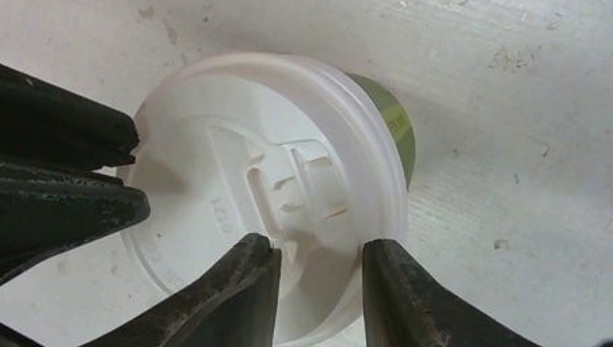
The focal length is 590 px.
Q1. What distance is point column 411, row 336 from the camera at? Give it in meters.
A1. 0.082 m

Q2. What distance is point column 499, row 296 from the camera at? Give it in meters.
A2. 0.267 m

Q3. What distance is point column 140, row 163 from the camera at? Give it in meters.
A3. 0.168 m

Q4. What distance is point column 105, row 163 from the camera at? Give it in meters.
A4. 0.165 m

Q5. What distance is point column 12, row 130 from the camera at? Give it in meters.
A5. 0.145 m

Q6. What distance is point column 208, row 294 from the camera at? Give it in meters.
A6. 0.099 m

